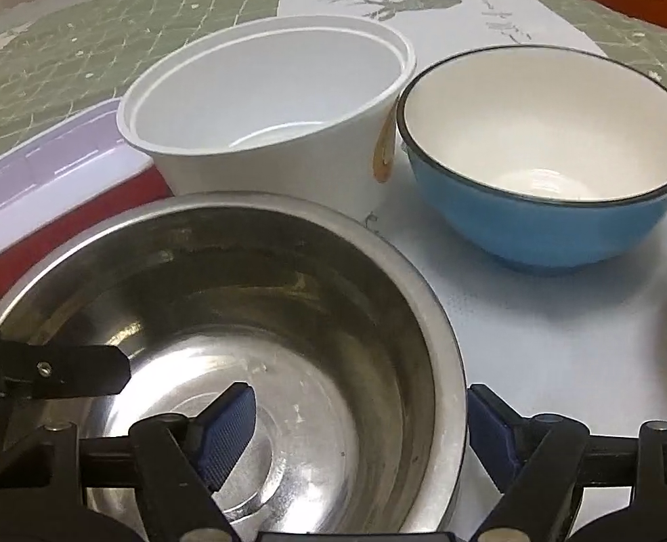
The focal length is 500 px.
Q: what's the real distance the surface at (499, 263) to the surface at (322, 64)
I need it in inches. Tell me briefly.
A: 5.8 inches or so.
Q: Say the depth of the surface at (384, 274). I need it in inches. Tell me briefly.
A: 5.6 inches or so.
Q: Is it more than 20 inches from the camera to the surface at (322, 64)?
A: Nope
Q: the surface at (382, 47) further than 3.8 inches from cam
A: Yep
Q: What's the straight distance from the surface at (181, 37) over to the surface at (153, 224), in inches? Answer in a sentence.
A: I'd say 17.2 inches.
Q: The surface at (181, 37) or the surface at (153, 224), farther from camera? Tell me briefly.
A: Farther: the surface at (181, 37)
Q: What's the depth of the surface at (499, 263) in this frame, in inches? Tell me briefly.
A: Somewhere near 8.7 inches.
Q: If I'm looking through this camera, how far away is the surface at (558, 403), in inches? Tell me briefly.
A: Maybe 6.7 inches.
